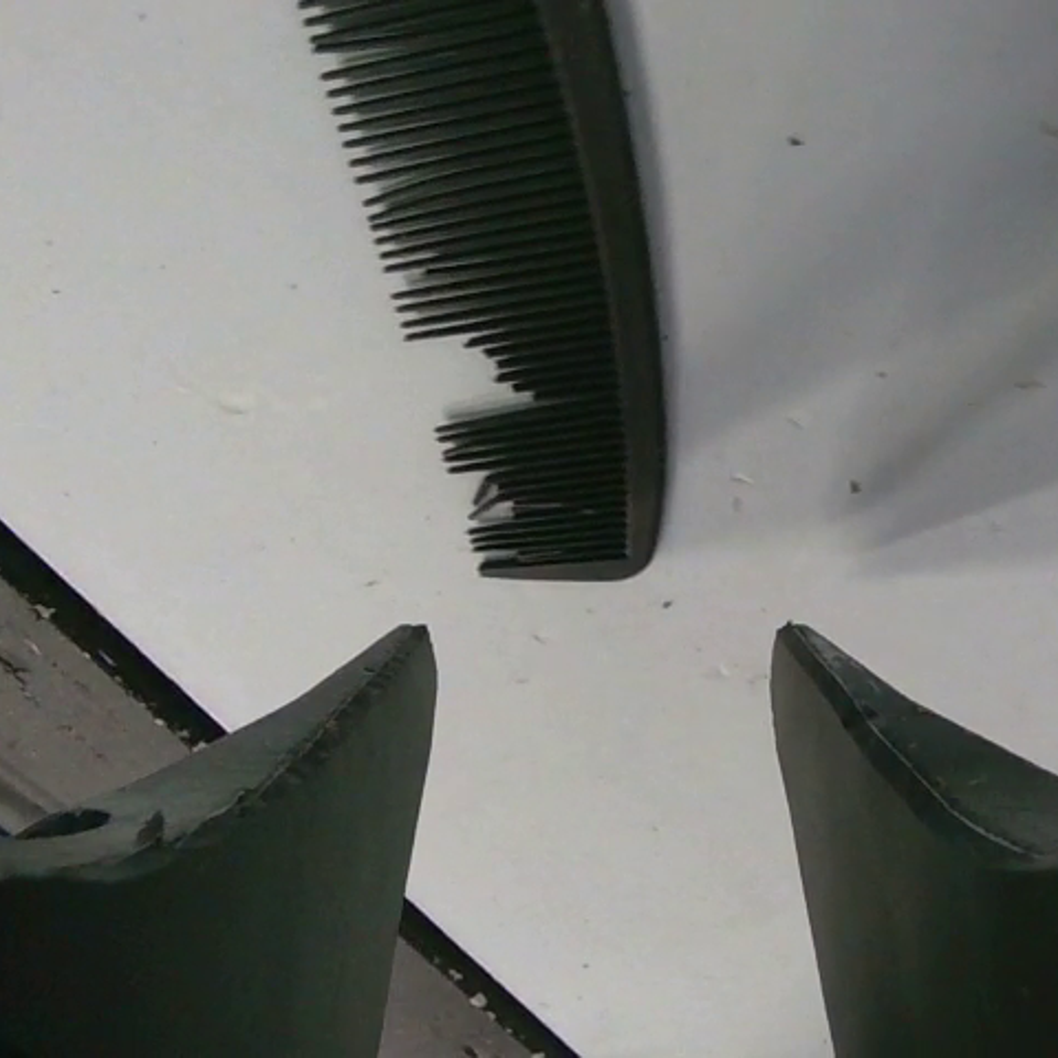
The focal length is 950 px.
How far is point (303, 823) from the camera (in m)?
0.08
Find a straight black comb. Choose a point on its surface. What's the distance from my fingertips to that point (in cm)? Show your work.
Where the fingertips would meet: at (601, 642), depth ≈ 14.9 cm
Straight black comb: at (477, 89), depth ≈ 11.8 cm
Ahead = object depth - fingertip depth = 11.8 - 14.9 = -3.1 cm
Right of the fingertips ≈ -1.5 cm
Down from the fingertips ≈ -7.2 cm
Distance = sqrt(ahead^2 + right^2 + down^2) = sqrt((-3.1)^2 + (-1.5)^2 + (-7.2)^2) = 8.0 cm
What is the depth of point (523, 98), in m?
0.12
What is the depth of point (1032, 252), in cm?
12.8
